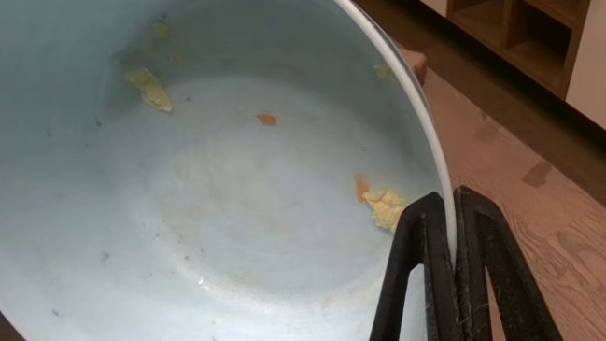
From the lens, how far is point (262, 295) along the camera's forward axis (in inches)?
8.26

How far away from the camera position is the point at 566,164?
3.852ft

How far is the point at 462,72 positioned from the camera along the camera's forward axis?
144.4 centimetres

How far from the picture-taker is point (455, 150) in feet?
4.053

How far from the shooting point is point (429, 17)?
1.644m

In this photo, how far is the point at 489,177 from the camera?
1167 mm

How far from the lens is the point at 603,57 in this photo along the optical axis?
40.36 inches

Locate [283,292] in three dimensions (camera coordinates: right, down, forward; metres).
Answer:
(-0.007, 0.043, 0.208)

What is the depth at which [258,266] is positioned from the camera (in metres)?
0.210

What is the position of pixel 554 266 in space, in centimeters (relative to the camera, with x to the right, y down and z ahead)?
(43.7, 16.6, 98.6)

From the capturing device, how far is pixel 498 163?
3.928ft
